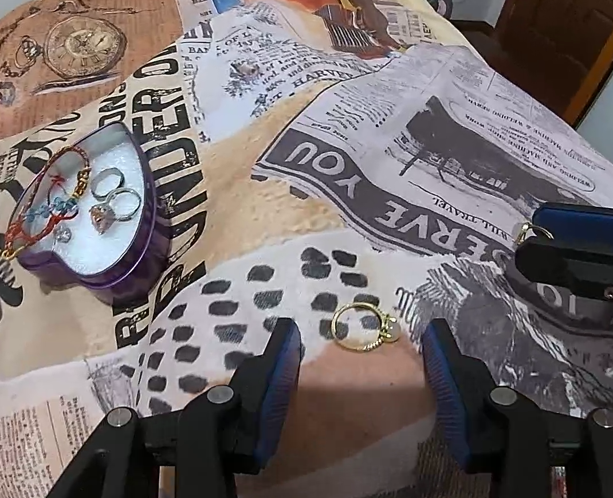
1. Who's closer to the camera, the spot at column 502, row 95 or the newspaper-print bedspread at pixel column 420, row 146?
the newspaper-print bedspread at pixel column 420, row 146
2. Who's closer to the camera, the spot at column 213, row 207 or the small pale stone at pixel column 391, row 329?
the small pale stone at pixel column 391, row 329
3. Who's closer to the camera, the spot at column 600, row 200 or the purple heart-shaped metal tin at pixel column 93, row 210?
the purple heart-shaped metal tin at pixel column 93, row 210
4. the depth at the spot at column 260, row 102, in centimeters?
22.5 centimeters
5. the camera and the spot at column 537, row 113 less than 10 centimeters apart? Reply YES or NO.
NO
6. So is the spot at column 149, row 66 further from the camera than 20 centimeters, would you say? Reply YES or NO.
YES
